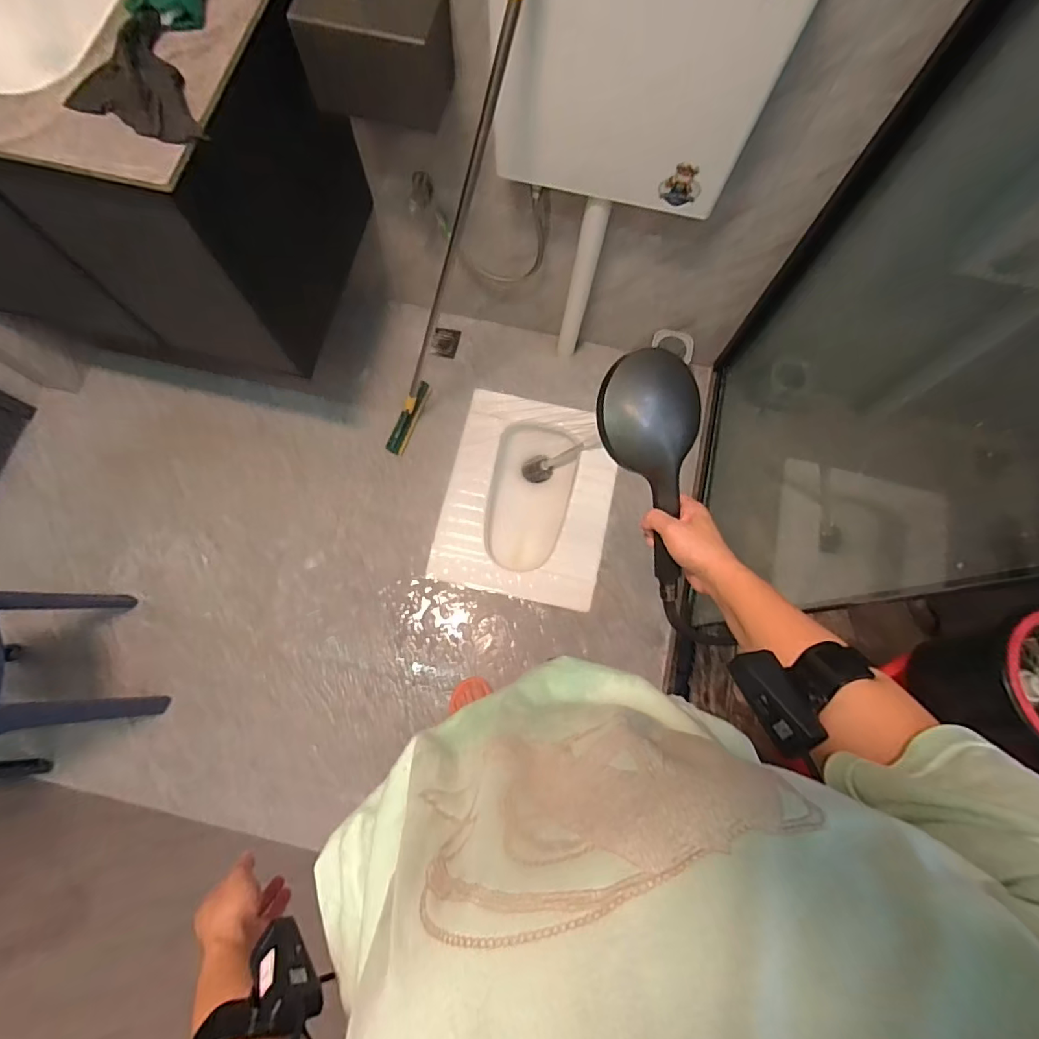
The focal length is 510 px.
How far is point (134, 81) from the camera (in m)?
0.60
